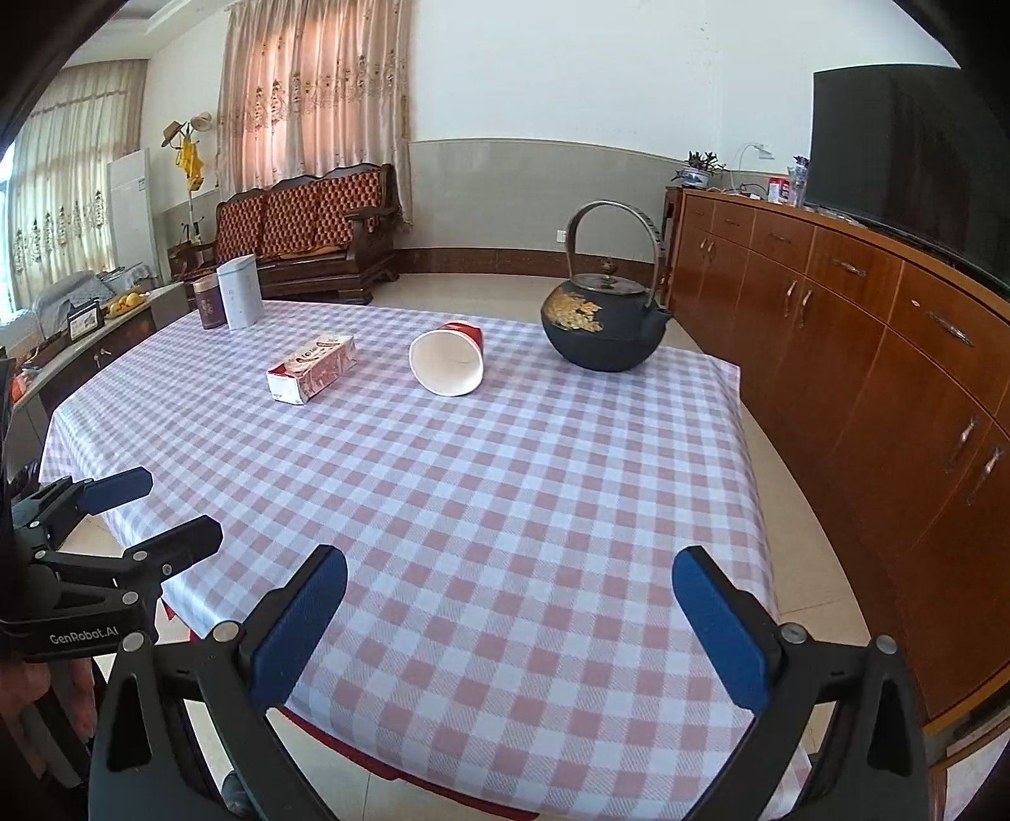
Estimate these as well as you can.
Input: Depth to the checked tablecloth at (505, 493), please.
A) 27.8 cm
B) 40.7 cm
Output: A) 27.8 cm
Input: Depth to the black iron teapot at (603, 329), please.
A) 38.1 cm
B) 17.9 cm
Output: A) 38.1 cm
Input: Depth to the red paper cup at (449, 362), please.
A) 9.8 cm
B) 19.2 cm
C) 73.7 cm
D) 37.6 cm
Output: D) 37.6 cm
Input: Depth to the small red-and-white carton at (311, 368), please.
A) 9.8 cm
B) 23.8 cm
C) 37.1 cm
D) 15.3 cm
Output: C) 37.1 cm
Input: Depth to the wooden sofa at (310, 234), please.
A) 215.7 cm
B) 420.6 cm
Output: A) 215.7 cm
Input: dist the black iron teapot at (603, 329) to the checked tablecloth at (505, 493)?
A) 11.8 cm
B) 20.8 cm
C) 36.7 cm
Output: B) 20.8 cm
